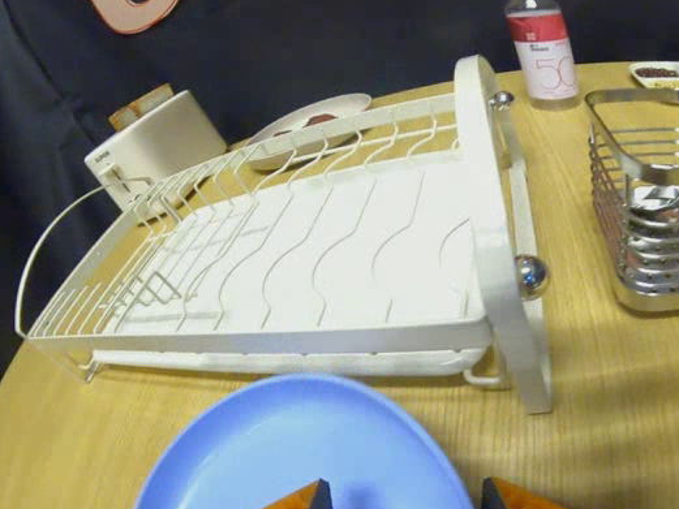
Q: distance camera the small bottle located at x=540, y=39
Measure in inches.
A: 13.1
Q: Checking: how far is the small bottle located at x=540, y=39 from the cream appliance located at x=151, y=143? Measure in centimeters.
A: 49.8
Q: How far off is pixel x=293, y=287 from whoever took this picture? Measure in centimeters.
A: 30.6
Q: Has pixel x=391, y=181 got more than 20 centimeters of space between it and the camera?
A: Yep
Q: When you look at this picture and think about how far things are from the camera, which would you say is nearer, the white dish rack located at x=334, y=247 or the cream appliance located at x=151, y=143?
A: white dish rack
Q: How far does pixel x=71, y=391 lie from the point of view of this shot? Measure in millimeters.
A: 382
